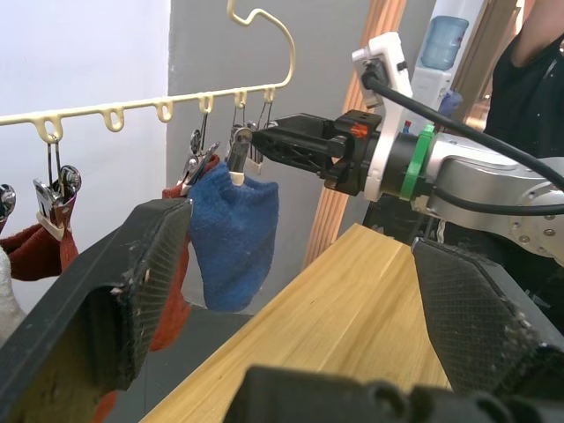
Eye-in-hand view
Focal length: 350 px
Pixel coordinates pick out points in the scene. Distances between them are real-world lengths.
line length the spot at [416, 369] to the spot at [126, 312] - 0.375 m.
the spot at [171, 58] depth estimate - 0.957 m.
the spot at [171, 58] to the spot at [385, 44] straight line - 0.886 m.
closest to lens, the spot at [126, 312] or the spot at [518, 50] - The spot at [126, 312].
